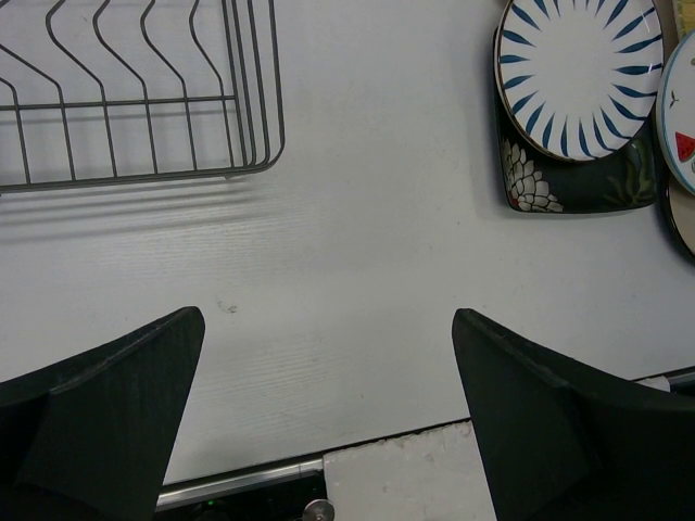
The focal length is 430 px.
fingertip plane to the striped plate at (580, 62) = 14.2 inches.
tool tip to the rack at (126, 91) along axis = 9.9 inches.
the striped plate at (580, 62) left or right of hand = Right.
TCP lateral offset to the rack = Left by 6.9 inches.
